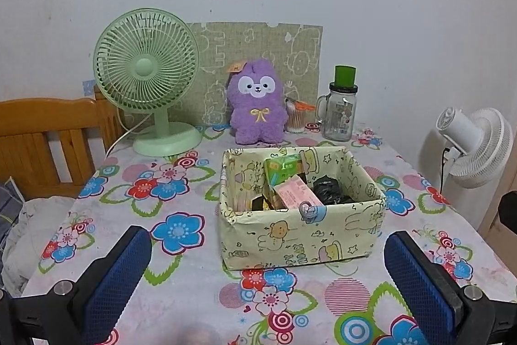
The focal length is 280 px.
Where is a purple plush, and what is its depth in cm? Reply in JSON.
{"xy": [259, 116], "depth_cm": 65.5}
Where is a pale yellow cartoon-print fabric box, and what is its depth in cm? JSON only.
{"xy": [335, 232], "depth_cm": 31.6}
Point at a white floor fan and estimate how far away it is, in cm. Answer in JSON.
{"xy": [482, 137], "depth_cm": 70.8}
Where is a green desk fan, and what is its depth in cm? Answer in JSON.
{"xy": [145, 54], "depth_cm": 46.9}
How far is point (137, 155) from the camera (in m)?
0.605
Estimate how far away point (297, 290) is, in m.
0.307
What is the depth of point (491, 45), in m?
0.790
